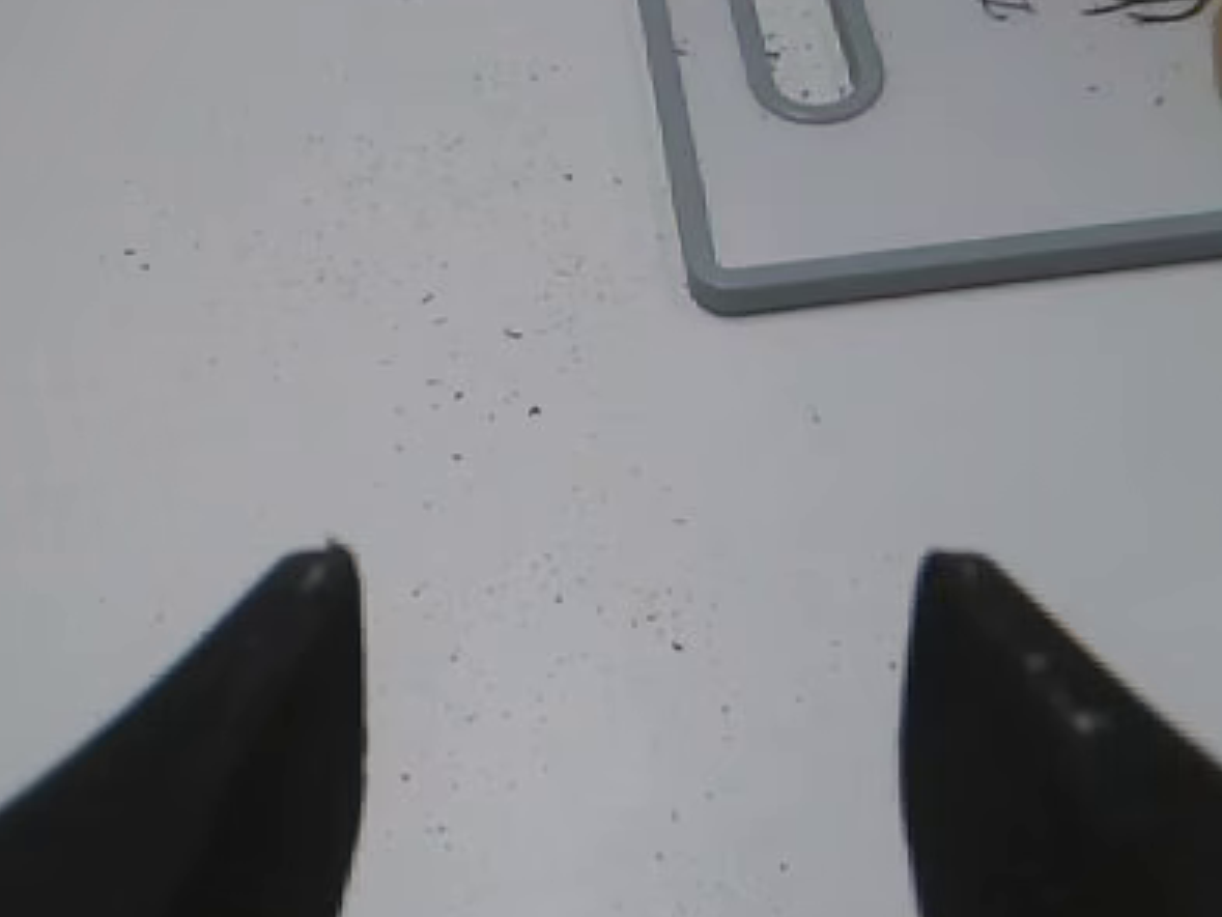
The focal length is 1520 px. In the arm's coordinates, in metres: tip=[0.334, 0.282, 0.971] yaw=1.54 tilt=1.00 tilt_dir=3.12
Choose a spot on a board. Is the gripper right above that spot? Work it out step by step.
Board: pixel (691, 88)
Where the gripper would land: below the image
Error right in the image: about 0.020 m
Error up in the image: about 0.267 m
Image right, in the arm's axes = (cos(yaw), sin(yaw)) = (cos(1.54), sin(1.54)) = (0.031, 1.000)
Image up, in the arm's axes = (-sin(yaw), cos(yaw)) = (-1.000, 0.031)
Move = error right * image right + error up * image up = 0.020 * (0.031, 1.000) + 0.267 * (-1.000, 0.031) = (-0.266, 0.028) m
Target = tip + move = (0.334, 0.282) + (-0.266, 0.028) = (0.068, 0.310) m
Length of the move = sqrt((-0.266)^2 + 0.028^2) = 0.267 m
Lined up (within 0.02 m)? 0.267 >= 0.02, so no
